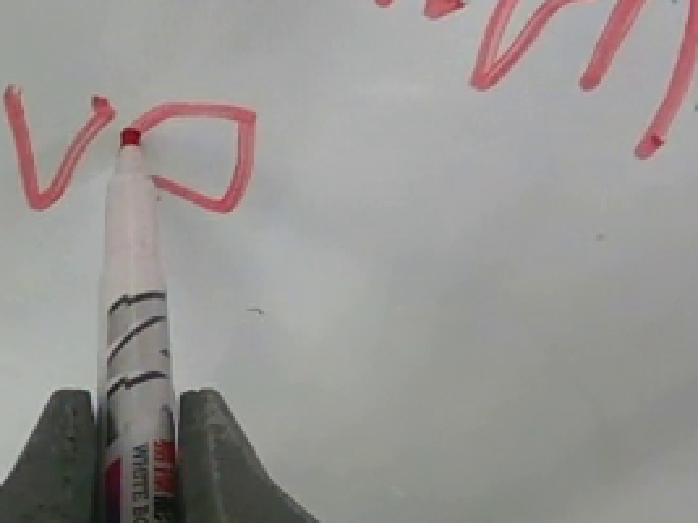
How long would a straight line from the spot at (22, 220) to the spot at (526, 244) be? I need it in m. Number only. 0.090
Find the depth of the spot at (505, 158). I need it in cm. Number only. 19.0
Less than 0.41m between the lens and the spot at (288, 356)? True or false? True
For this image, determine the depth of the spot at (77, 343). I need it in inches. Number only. 8.7
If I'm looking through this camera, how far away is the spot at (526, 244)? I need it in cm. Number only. 20.1
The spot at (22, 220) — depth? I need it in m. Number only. 0.202
